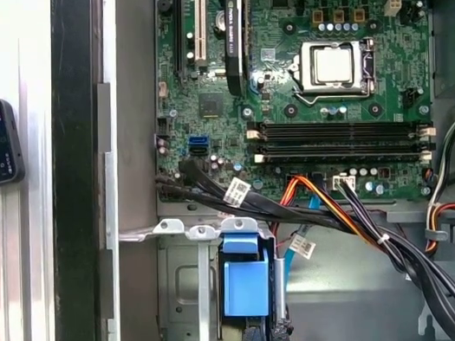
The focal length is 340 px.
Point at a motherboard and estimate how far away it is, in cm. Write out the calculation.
Pixel: (281, 87)
Endpoints: (158, 98), (430, 98)
Size in pixels = 430 - 158 = 272 px
Actual size ≈ 24.3 cm
Depth = focal length × actual size / size in pixels = 340 × 24.3 / 272 = 30.4 cm
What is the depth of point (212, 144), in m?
0.303
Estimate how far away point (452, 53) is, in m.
0.285
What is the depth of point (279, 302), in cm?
17.7
